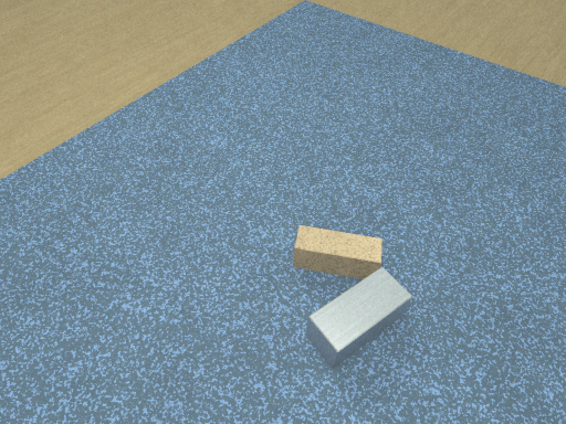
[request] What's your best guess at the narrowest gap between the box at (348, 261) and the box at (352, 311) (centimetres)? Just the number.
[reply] 0.6
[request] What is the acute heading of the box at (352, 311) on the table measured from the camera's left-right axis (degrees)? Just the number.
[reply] 36
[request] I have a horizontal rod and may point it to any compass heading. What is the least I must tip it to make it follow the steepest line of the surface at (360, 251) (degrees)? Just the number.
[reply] 0
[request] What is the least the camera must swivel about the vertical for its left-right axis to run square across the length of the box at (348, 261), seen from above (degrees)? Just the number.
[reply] 81
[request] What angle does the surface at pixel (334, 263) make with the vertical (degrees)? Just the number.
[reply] 0
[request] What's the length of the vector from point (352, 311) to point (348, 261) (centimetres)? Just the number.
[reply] 5.4
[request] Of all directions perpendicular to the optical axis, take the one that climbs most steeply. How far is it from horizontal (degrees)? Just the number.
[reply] 41
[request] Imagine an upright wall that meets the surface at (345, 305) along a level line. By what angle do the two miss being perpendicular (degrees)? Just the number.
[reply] 0
